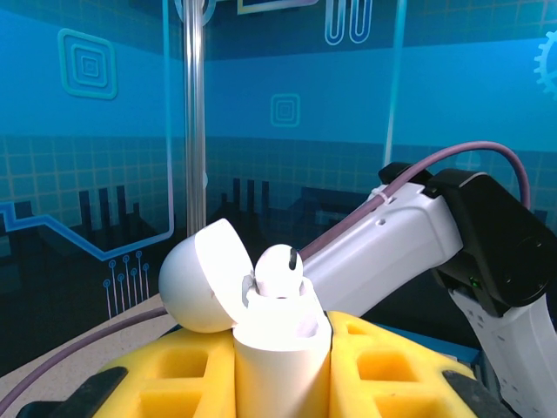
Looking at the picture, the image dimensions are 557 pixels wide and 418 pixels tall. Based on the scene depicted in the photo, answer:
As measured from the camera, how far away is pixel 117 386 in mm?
61

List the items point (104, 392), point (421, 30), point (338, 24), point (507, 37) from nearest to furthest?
point (104, 392)
point (507, 37)
point (421, 30)
point (338, 24)

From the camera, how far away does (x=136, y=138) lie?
0.76 m

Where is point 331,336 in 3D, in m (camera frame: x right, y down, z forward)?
(0.012, 0.030, 0.078)

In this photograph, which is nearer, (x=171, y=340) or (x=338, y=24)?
(x=171, y=340)

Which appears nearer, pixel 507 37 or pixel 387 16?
pixel 507 37

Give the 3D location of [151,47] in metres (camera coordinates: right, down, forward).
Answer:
(-0.288, -0.367, 0.765)

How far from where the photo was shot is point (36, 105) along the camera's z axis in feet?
1.88

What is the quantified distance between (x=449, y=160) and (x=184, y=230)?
0.68m

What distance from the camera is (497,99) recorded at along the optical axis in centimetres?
61.4

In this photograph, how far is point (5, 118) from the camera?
535 millimetres

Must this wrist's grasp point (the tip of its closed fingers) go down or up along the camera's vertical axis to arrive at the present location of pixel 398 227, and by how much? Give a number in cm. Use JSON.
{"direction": "up", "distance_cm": 2.1}

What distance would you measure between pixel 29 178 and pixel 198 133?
0.41 metres

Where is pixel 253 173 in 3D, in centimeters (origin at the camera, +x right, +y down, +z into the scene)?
(-6.3, -8.9, 86.7)

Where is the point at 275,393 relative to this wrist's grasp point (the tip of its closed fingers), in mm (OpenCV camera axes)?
(-2, 5, -21)

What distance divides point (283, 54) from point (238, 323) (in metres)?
0.79

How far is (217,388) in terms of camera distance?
6.2cm

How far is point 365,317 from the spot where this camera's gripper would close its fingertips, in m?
0.77

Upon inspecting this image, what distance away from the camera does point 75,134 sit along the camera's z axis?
2.087 ft

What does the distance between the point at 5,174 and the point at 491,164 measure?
0.85 metres

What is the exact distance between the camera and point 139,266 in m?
0.82

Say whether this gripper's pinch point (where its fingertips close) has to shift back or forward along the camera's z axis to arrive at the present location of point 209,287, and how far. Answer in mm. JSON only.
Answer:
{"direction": "back", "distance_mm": 18}

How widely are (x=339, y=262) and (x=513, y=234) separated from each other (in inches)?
4.76

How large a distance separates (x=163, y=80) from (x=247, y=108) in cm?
21.1

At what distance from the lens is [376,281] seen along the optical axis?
0.23 metres

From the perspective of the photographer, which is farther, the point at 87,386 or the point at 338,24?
the point at 338,24

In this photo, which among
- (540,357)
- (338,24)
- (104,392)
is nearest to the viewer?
(104,392)
